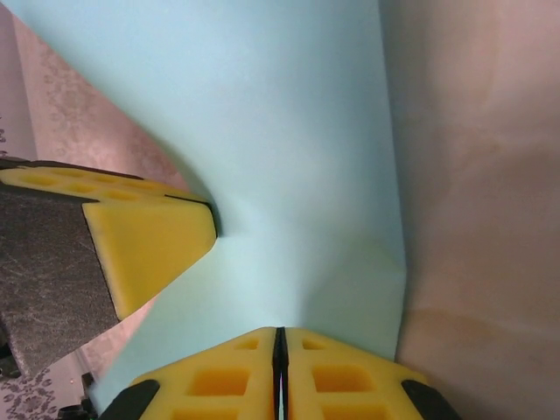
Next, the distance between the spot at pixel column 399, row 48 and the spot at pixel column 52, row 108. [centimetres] About 39.7 cm apart.
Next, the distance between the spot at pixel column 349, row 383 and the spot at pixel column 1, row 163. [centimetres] About 12.4 cm apart.
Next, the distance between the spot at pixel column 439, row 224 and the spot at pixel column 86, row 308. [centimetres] About 9.4 cm apart.
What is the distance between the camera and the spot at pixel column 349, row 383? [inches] That's 2.8 in.
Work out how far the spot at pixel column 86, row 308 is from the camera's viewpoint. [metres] Maybe 0.096 m.
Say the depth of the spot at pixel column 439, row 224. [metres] I'd estimate 0.061 m.
